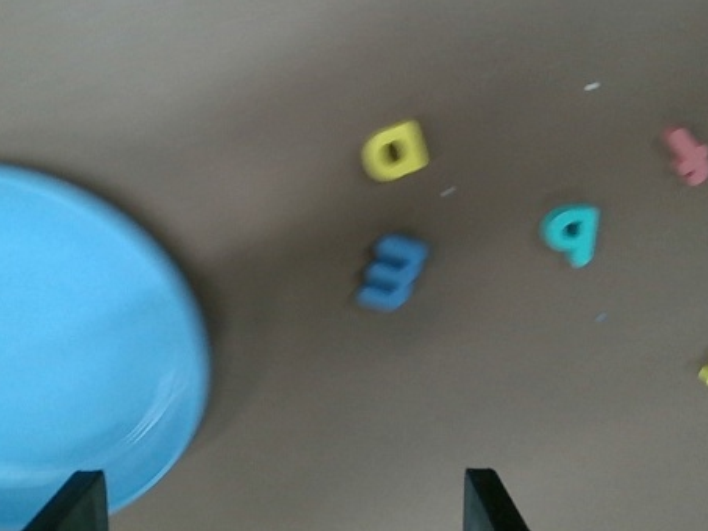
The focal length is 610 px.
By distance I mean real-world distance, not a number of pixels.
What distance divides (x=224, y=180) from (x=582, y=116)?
177 millimetres

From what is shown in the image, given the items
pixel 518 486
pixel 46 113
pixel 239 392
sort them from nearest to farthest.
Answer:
pixel 46 113 < pixel 239 392 < pixel 518 486

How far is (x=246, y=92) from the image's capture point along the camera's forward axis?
0.27 meters

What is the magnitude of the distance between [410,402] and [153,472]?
143mm

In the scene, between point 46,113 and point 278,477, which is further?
point 278,477

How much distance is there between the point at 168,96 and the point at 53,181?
0.07m

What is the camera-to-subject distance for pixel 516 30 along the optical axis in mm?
281

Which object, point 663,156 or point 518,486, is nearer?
point 663,156

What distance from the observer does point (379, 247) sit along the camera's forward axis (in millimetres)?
306

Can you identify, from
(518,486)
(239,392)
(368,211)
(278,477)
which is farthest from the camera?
(518,486)

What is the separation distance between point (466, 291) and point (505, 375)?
0.06 m

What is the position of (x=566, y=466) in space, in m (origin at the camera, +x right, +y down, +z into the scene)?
(0.131, 0.124, 0.382)

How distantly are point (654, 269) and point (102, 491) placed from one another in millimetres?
302

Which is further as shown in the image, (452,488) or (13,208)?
(452,488)

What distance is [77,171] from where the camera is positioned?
0.27m

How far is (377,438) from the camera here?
13.88 inches

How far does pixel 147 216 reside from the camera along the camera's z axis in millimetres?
285

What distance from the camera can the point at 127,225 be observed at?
26.2cm

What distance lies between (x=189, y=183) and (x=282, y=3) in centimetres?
9.1

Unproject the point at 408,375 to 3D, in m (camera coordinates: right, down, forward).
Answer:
(0.030, 0.061, 0.340)

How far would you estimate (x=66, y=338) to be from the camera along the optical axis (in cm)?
29.5

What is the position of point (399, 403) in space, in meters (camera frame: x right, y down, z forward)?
(0.025, 0.078, 0.346)

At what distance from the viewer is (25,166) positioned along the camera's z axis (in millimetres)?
268
